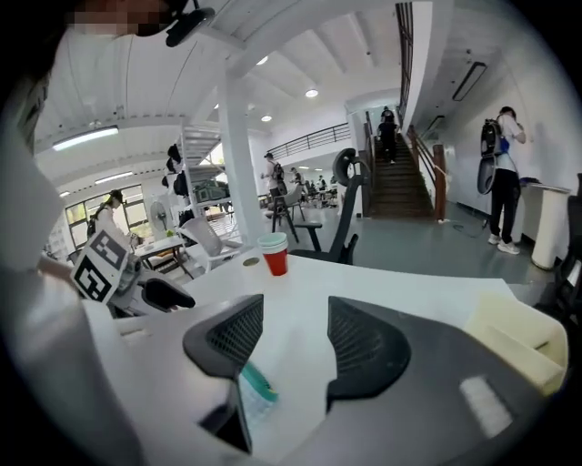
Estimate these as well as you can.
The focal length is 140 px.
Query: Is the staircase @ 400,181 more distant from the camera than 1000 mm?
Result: Yes
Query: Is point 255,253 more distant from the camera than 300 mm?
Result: Yes
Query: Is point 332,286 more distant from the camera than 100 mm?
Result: Yes
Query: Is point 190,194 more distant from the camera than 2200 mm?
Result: No
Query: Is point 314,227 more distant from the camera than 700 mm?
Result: Yes
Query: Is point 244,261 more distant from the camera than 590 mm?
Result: No
